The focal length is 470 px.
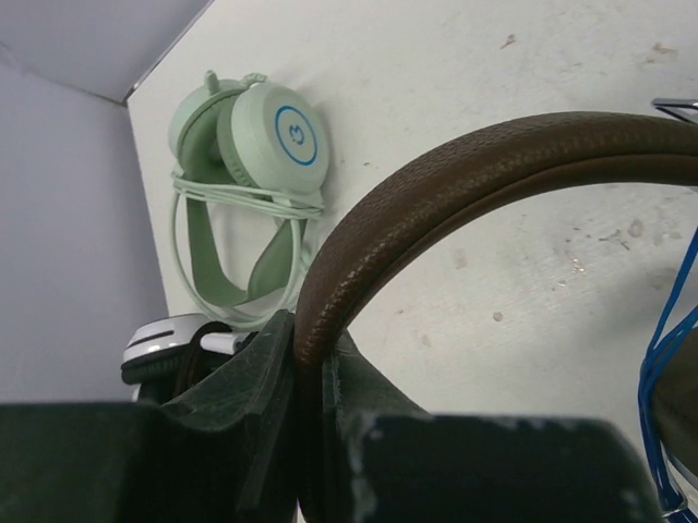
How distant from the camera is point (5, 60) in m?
0.557

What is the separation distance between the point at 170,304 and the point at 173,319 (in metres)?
0.135

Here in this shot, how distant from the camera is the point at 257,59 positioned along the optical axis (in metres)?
0.501

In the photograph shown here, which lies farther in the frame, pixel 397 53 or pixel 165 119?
pixel 165 119

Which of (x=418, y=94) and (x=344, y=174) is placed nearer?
(x=418, y=94)

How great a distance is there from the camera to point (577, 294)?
1.005ft

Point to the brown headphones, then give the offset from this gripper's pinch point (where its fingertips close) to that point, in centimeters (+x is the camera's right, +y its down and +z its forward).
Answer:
(522, 153), offset (4.5, -4.0, -5.7)

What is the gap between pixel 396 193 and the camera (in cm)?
9.9

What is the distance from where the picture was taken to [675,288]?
0.276 meters

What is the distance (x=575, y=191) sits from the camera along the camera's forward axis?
0.312m

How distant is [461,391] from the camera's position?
0.344 m

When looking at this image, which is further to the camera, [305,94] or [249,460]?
[305,94]

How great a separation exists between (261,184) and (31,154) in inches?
14.36

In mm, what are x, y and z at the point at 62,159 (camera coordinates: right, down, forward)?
(-361, -129, 576)

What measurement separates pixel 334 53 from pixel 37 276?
390 millimetres

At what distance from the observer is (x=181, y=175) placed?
17.74 inches

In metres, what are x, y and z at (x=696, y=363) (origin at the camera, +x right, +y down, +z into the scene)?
(0.110, 0.032, 0.152)

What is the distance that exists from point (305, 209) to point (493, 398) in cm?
20.3
